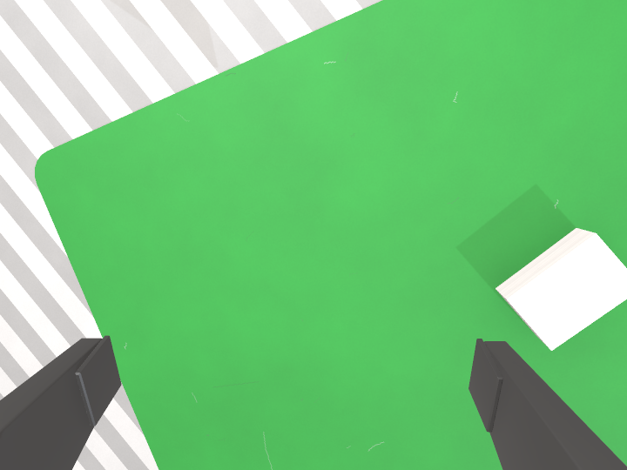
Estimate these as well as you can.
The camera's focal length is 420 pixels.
Depth of pixel (x=256, y=338) from the viewer?
=> 226 mm
Of the two, pixel (x=361, y=359) and the block at (x=567, y=287), which one is farther back?
=> pixel (x=361, y=359)
Work out how far pixel (x=508, y=295) is from the camera's viewpoint.
=> 188 mm
Please give distance of pixel (x=329, y=251) from the block at (x=567, y=287).
=> 107 mm
What depth would a depth sensor at the camera report for pixel (x=568, y=331)?
=> 184 mm
